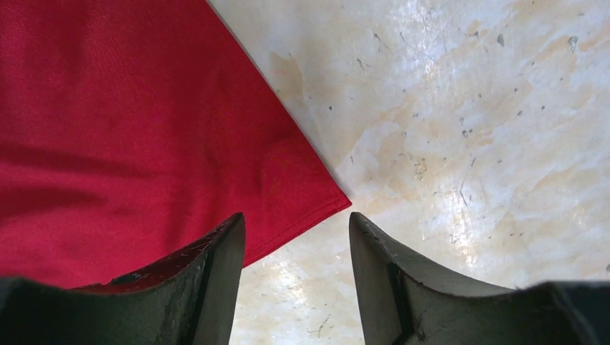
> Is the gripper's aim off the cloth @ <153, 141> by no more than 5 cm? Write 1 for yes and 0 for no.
0
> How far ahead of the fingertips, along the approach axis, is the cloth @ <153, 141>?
~2.7 cm
